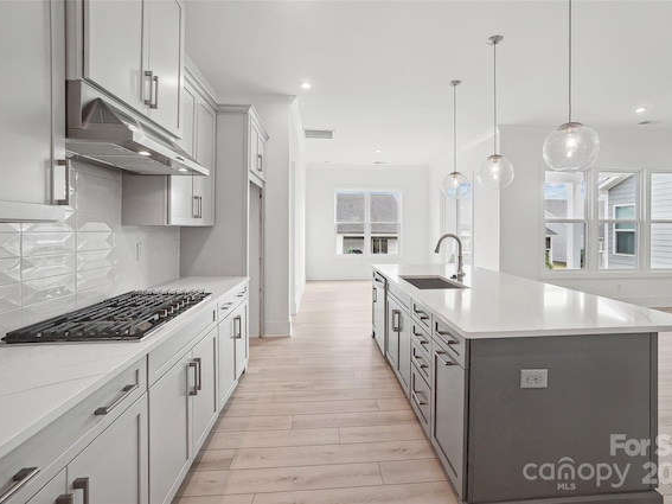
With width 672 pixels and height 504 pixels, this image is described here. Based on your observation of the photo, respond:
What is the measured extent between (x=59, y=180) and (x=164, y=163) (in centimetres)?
77

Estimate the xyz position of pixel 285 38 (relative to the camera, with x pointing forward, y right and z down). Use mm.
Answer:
(3275, -443, -1884)

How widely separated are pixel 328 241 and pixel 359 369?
619cm

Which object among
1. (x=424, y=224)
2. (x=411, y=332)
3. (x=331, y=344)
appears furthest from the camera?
(x=424, y=224)

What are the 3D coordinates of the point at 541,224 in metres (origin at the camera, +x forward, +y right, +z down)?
(5.94, 3.40, -0.45)

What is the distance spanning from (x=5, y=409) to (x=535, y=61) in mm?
4461

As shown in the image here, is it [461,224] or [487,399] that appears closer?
[487,399]

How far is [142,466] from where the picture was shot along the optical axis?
137 centimetres

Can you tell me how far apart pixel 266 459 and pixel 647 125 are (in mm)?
7254

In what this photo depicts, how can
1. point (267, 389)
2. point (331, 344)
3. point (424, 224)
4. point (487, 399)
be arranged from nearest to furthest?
point (487, 399) → point (267, 389) → point (331, 344) → point (424, 224)

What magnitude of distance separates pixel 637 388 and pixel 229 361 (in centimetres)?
235

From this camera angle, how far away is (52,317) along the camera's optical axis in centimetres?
175

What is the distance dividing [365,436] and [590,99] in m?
4.95

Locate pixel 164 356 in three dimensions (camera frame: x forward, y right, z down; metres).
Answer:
(1.55, -0.70, 0.43)

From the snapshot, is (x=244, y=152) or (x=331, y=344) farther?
(x=331, y=344)

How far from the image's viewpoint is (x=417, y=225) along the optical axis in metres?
9.61

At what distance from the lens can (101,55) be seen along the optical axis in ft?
4.83

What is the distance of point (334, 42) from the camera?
10.9ft

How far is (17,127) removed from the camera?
3.80 feet

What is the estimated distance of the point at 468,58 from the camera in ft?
11.7

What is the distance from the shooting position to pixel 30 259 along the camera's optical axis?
1628mm

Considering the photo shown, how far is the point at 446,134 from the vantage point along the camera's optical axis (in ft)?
20.8

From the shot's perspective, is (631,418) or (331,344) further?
(331,344)
